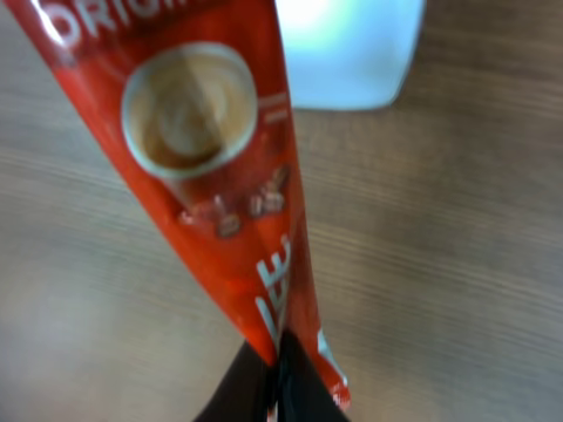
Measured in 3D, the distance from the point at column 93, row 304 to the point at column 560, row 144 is 201 mm.
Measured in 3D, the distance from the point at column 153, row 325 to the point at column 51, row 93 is 113 mm.
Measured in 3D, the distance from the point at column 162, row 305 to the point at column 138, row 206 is 46 mm.
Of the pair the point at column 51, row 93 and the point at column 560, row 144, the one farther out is the point at column 51, row 93.
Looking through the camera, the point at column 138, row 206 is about 165 mm away.
